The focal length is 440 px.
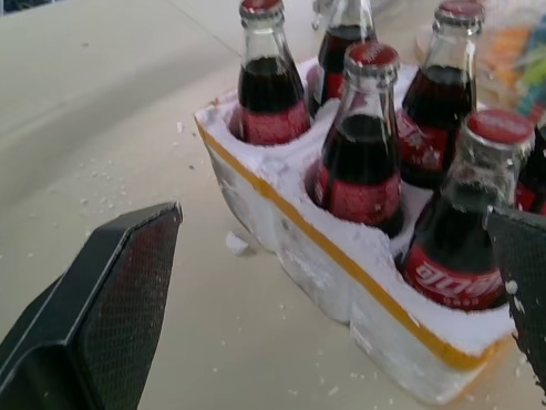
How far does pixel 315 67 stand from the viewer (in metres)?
0.338

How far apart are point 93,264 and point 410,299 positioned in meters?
0.182

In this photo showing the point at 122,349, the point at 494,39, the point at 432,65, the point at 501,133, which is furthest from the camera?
the point at 494,39

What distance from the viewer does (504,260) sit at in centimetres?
9.5

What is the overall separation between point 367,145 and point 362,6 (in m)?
0.130

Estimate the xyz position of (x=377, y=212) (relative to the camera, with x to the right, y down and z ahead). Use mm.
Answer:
(62, 4, 261)

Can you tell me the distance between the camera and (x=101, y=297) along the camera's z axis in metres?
0.063

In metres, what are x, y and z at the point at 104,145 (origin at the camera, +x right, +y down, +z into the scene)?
(-0.183, -0.065, 0.470)

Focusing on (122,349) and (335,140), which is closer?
(122,349)

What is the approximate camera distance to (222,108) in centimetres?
33.2

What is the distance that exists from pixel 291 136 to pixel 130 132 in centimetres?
24.5

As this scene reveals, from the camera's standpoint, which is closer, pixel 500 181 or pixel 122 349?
pixel 122 349

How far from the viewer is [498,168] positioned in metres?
0.185

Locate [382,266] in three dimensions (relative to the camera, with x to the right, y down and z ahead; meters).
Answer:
(0.058, 0.032, 0.231)

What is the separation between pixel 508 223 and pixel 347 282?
16.8cm

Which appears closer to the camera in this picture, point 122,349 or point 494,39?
point 122,349

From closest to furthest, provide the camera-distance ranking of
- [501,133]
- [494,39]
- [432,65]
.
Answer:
[501,133]
[432,65]
[494,39]

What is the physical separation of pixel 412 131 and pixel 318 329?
0.499 ft

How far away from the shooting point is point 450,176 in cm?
20.3

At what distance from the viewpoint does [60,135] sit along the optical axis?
1.598ft

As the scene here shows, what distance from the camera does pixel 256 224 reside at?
33.8 centimetres

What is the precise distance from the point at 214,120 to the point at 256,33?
3.03 inches

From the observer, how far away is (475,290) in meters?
0.218
